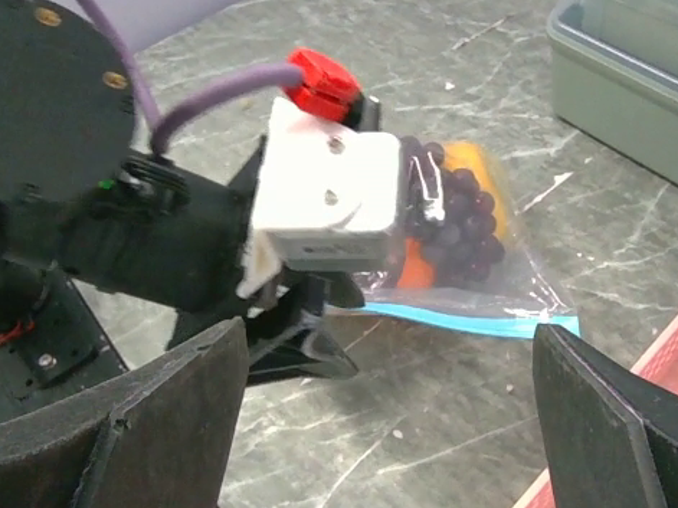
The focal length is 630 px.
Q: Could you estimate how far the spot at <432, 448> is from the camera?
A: 0.466 m.
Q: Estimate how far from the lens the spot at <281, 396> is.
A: 0.512 m.
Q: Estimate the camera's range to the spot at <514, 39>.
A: 0.722 m.
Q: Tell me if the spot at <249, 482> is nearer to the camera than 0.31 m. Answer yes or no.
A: No.
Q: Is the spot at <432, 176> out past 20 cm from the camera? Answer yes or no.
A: Yes.
